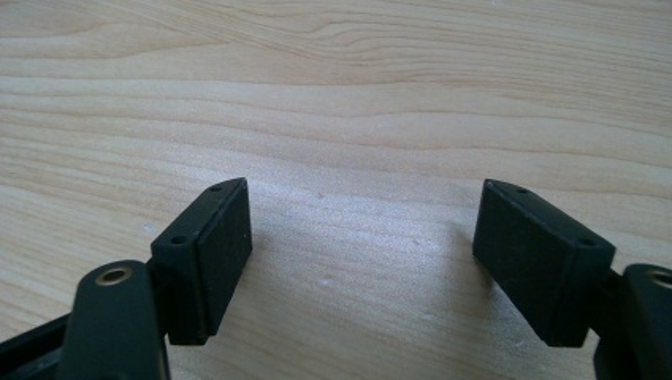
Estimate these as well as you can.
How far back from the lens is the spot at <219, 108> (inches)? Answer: The depth is 5 in.
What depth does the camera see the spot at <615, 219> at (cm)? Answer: The spot at <615, 219> sits about 11 cm away.
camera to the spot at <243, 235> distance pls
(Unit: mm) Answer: 87 mm from the camera.
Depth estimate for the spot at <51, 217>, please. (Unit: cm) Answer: The spot at <51, 217> sits about 11 cm away.
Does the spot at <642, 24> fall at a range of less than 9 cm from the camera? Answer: No.
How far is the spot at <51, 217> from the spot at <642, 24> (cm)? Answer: 25 cm
